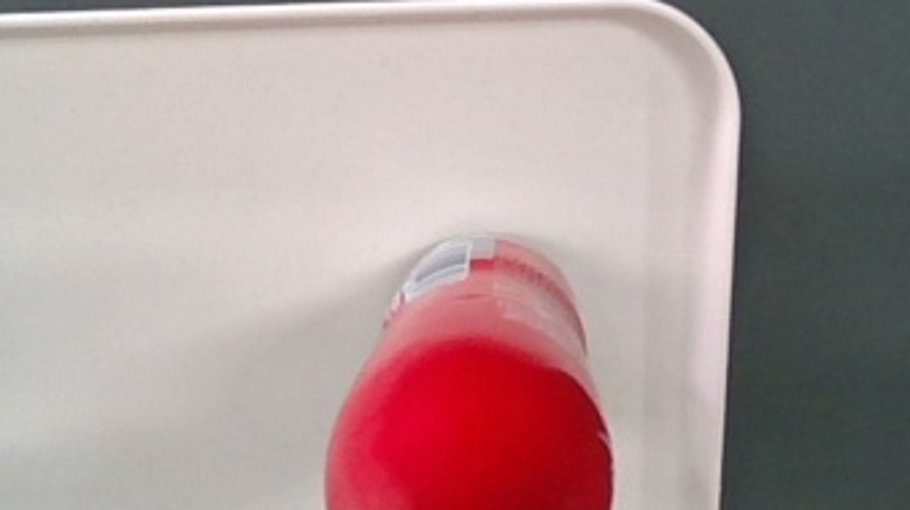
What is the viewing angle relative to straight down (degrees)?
Approx. 19 deg.
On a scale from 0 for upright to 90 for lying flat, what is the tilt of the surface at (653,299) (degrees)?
Approx. 90 deg.
